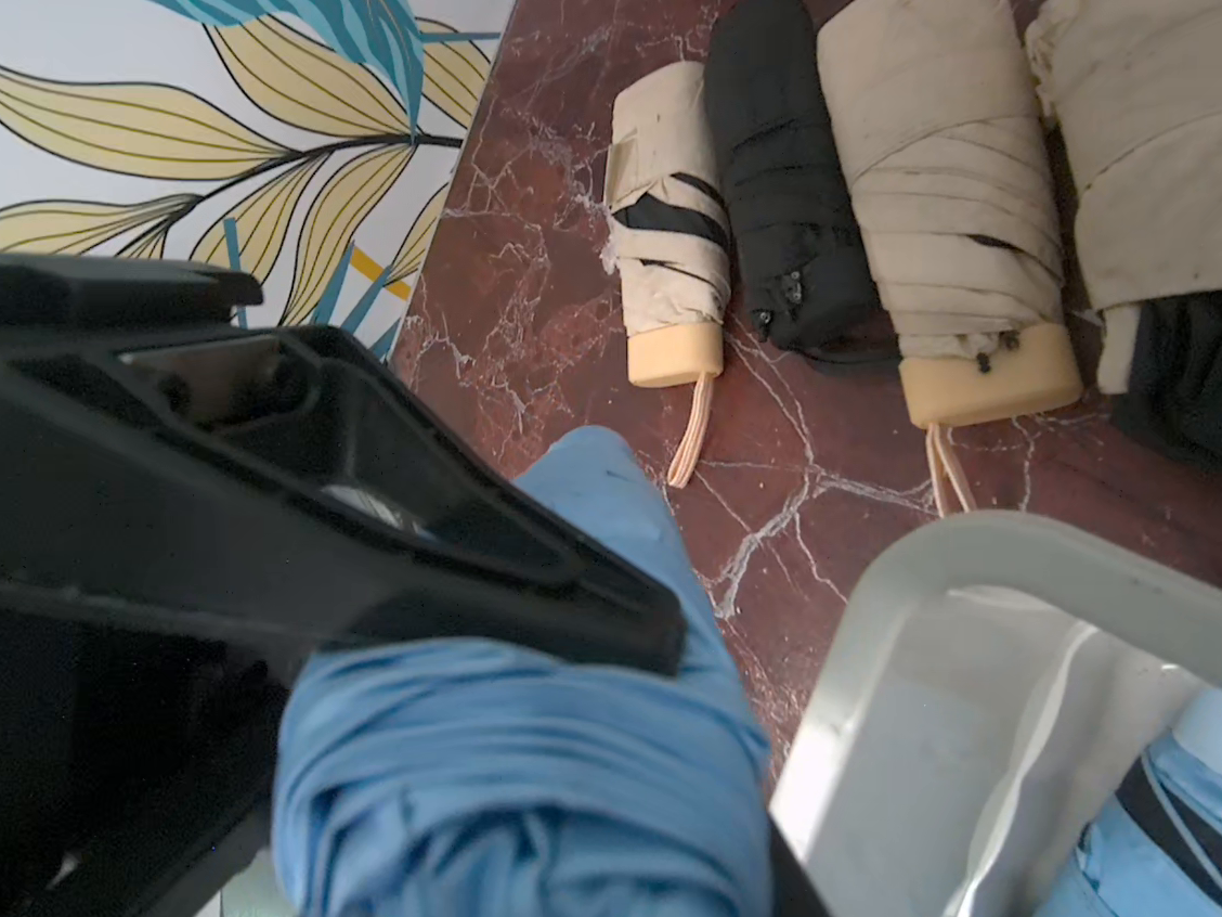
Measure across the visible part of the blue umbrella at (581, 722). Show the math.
True size ~ 4.9 cm
Edges: (282, 722), (757, 722)
Apparent size = 757 - 282 = 475 px
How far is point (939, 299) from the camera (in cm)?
26.1
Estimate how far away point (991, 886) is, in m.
0.216
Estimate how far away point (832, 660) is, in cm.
15.9
